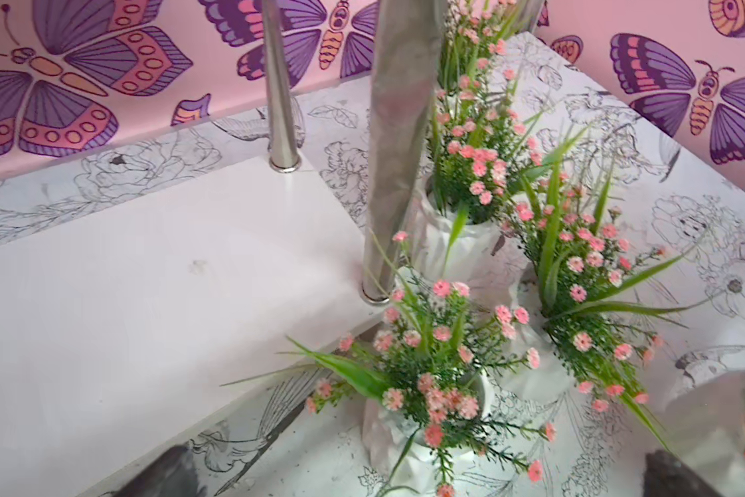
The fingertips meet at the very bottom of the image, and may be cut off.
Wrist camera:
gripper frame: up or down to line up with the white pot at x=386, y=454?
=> down
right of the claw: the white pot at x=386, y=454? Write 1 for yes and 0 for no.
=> 0
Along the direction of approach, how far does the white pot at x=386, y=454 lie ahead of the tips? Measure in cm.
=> 13.9 cm
